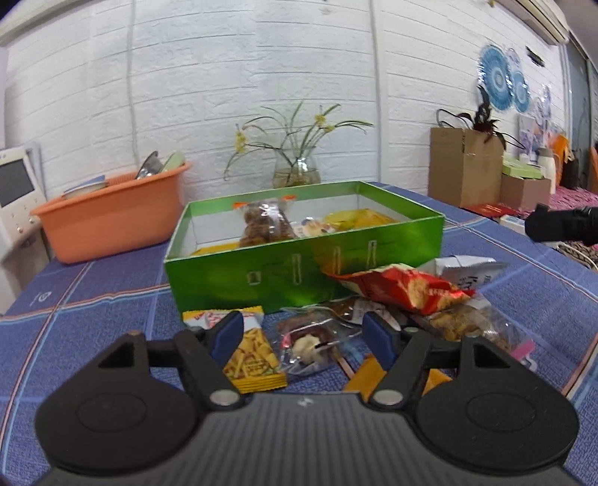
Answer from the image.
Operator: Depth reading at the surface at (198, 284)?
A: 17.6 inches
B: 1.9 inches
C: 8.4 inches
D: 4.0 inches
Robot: C
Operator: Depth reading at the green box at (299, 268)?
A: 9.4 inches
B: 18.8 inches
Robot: A
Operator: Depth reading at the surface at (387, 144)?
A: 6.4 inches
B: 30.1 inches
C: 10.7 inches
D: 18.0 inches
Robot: B
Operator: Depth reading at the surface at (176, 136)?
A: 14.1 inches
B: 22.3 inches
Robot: B
